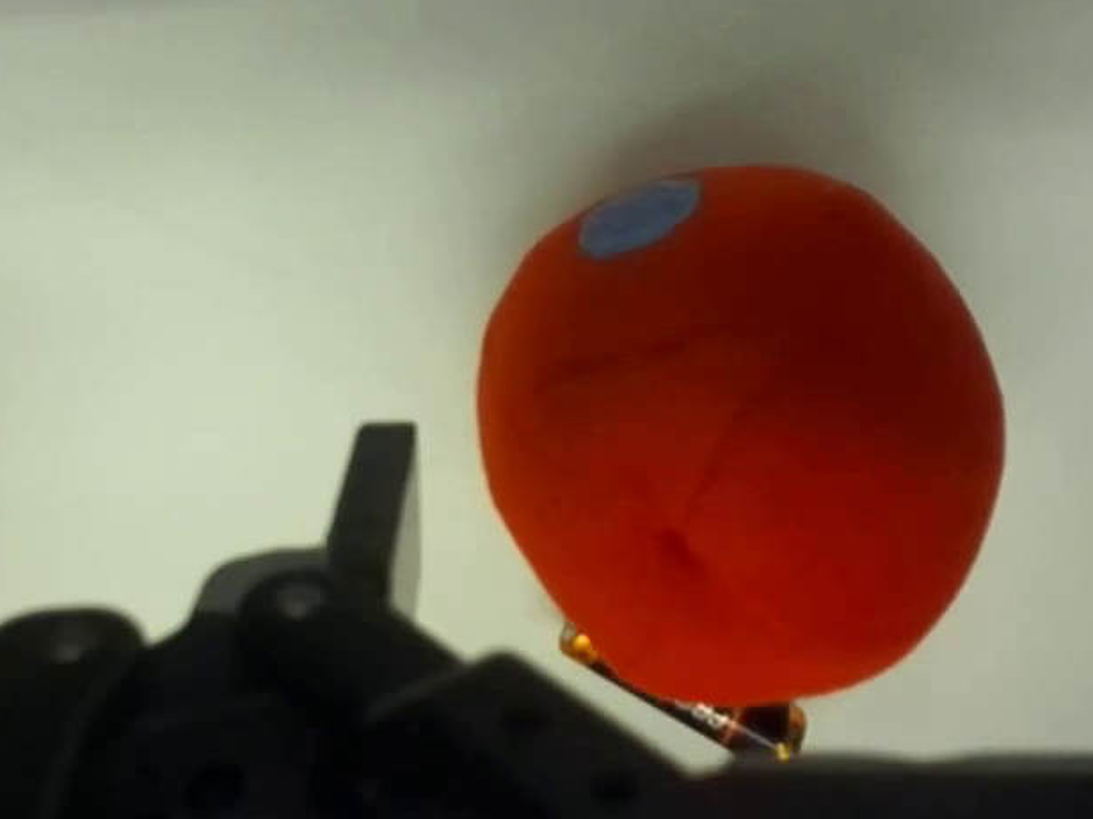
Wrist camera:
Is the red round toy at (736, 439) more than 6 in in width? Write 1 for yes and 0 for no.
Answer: 0
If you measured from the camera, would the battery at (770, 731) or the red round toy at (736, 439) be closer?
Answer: the red round toy
